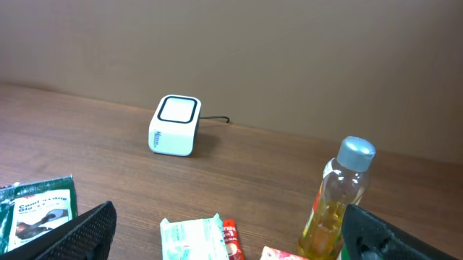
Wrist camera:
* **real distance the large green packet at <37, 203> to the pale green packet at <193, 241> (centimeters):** 22.1
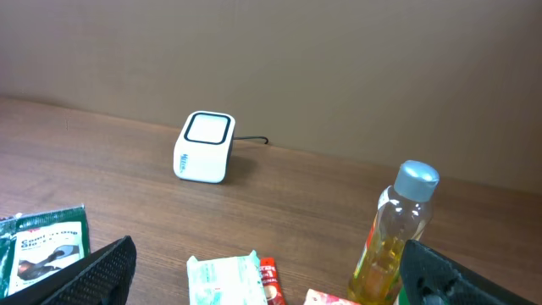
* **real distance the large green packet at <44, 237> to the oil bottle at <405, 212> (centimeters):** 38.3
